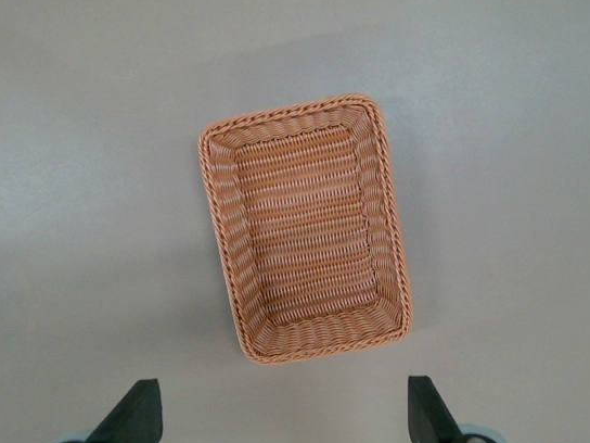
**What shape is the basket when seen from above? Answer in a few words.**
A rectangle with rounded corners

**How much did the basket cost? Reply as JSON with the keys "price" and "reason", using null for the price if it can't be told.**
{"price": null, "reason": "The photo doesn't show what the basket cost."}

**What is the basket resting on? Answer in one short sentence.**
The basket is resting on a plain grey surface.

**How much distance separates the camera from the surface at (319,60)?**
591 millimeters.

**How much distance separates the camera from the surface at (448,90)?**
585 millimeters.

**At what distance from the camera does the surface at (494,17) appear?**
569 millimeters.

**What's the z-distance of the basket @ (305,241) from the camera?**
622 millimeters.

